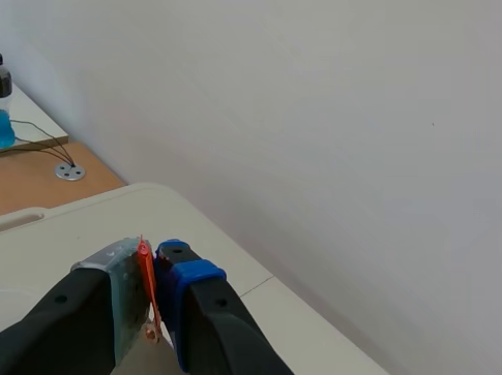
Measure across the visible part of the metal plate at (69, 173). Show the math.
Actual size ≈ 7.4 cm
Edges: (55, 169), (84, 174)
Size in the image = √((84 − 55)² + (174 − 169)²) = 29 px
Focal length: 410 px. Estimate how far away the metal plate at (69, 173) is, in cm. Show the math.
Depth = focal length × actual size / size in the image = 410 × 7.4 / 29 = 104.6 cm
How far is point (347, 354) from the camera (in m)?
0.52
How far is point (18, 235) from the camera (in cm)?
53.8
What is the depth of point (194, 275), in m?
0.10
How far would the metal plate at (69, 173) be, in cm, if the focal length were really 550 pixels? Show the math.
Depth = focal length × actual size / size in the image = 550 × 7.4 / 29 = 140.3 cm
